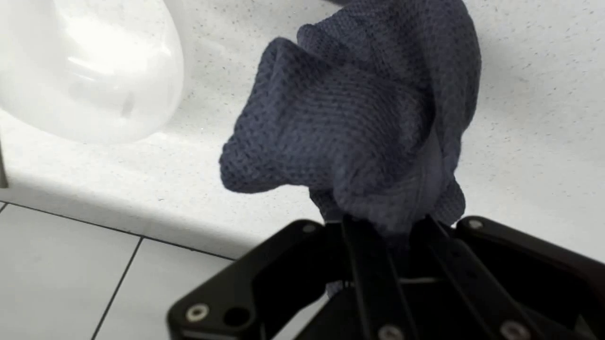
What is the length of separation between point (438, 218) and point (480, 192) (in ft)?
1.119

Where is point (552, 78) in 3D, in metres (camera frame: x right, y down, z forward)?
(0.238, -0.090, 0.335)

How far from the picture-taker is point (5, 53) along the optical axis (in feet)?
1.016

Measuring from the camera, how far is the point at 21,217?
20.79 inches

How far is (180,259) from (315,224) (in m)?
0.497

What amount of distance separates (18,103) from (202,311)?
36.1cm

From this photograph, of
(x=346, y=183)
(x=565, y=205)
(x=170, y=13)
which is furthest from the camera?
(x=565, y=205)

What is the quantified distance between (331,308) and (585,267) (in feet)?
0.241

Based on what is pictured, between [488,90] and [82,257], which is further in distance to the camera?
[82,257]

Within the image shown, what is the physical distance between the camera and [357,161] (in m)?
0.113

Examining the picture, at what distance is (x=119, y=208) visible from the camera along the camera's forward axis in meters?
0.524

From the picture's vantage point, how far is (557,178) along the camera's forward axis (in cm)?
41.4

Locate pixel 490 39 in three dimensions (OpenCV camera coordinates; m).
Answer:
(0.168, -0.120, 0.315)

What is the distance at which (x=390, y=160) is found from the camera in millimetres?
118

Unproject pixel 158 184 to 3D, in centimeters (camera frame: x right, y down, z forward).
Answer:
(-20.3, 1.9, 48.1)

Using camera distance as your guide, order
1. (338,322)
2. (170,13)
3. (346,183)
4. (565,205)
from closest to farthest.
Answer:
(338,322)
(346,183)
(170,13)
(565,205)

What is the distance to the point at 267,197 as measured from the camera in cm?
47.3

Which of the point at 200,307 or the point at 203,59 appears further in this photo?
the point at 203,59

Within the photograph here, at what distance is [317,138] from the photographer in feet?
0.385

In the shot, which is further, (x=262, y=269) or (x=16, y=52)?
(x=16, y=52)

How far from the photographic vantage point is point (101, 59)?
1.141 feet

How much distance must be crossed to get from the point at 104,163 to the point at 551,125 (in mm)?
538

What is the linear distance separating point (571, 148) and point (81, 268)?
0.656 meters
